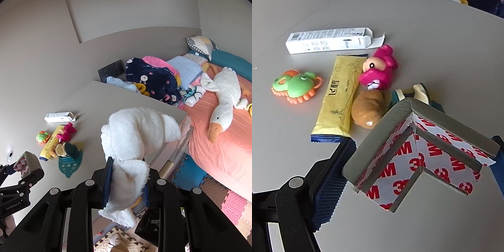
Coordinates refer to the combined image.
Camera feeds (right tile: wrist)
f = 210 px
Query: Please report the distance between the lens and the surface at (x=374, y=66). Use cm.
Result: 24.1 cm or so.
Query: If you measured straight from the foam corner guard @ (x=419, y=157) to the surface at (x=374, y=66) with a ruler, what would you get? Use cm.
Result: Roughly 15.9 cm.
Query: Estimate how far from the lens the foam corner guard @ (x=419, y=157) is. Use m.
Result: About 0.110 m.
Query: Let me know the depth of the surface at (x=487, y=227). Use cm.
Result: The depth is 16.7 cm.
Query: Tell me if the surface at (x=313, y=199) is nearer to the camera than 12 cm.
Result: yes
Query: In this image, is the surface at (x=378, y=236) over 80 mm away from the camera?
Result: yes
